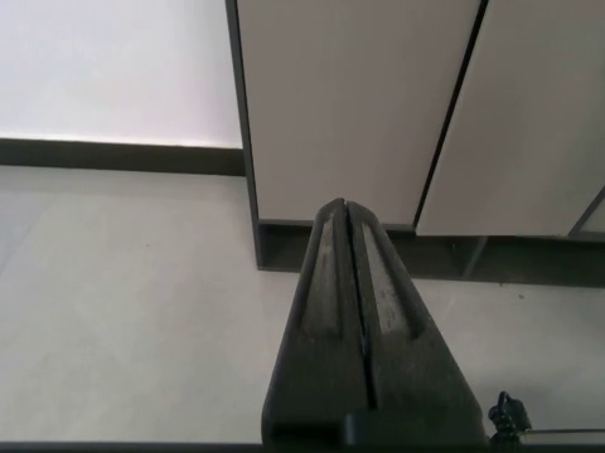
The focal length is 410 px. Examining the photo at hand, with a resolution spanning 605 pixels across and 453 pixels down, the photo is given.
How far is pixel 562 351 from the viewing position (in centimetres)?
50.5

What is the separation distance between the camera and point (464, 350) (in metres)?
0.504

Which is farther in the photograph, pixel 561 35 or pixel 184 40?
pixel 184 40

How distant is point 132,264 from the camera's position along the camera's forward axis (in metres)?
0.573

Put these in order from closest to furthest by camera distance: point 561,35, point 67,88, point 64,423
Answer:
point 561,35 < point 64,423 < point 67,88

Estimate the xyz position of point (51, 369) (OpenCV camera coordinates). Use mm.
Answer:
(-290, 165, 473)

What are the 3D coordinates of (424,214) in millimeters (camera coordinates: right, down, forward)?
(140, -14, 472)

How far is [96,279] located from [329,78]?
1.360 feet

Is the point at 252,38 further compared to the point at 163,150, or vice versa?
the point at 163,150

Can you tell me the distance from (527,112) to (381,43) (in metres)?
0.153

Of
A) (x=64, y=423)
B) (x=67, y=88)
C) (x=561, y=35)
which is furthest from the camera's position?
(x=67, y=88)

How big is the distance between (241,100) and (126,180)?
390mm

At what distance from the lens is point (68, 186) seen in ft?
2.202

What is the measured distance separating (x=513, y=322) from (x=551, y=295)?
3.27 inches

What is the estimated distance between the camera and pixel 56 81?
59.2 centimetres

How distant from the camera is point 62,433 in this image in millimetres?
434

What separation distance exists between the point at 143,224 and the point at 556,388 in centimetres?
59.6

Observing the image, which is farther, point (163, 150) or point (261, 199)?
point (163, 150)

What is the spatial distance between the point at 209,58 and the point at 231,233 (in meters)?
0.245

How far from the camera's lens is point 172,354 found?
0.488 meters

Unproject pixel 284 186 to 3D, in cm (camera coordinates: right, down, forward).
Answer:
(-2.0, -4.3, 44.5)

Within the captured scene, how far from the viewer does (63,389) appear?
1.505ft

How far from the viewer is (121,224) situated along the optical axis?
622mm
